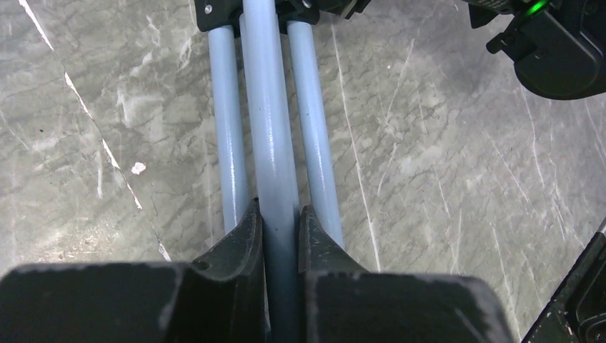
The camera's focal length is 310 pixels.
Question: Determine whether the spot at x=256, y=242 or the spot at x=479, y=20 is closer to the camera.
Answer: spot at x=256, y=242

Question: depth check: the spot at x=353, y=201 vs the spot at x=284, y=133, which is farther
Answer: spot at x=353, y=201

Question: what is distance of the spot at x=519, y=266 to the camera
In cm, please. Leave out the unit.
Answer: 27

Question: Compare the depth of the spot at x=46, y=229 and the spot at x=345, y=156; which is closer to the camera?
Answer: spot at x=46, y=229

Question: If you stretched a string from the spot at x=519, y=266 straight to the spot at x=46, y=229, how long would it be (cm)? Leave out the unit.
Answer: 34

